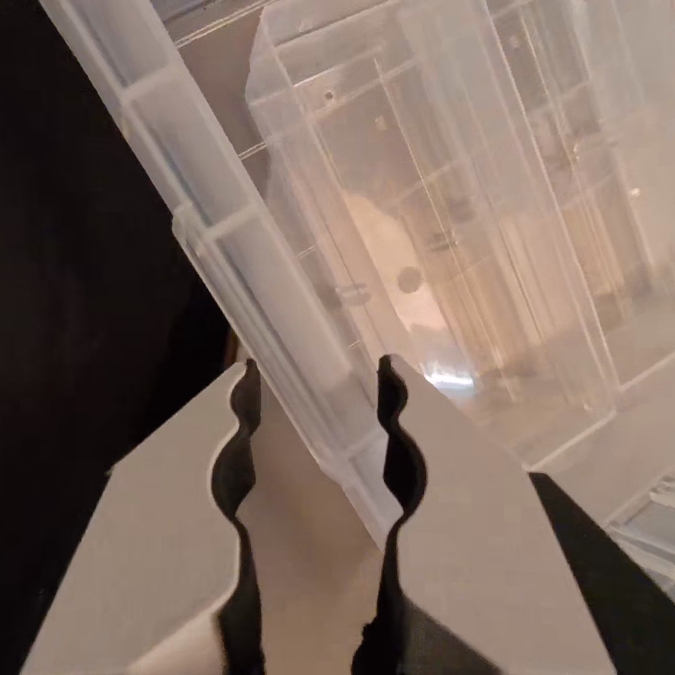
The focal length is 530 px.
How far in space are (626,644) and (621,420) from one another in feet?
0.49

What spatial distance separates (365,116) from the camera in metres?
0.18

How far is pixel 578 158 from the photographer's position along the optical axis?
8.04 inches

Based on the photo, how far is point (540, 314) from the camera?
0.642ft

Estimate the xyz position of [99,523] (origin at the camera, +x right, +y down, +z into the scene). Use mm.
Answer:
(-37, 29, 78)

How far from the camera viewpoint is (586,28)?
20.2 centimetres

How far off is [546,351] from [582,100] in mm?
87

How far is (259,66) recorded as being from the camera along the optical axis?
16.8 cm

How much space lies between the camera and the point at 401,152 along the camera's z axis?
0.18 metres

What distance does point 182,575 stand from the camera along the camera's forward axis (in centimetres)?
6.9

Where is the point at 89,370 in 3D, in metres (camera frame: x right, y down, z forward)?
(-0.076, 0.012, 0.161)

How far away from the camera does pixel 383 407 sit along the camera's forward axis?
0.413 feet

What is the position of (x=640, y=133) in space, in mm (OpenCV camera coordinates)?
(110, -71, 213)

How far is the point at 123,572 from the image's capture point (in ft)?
0.23
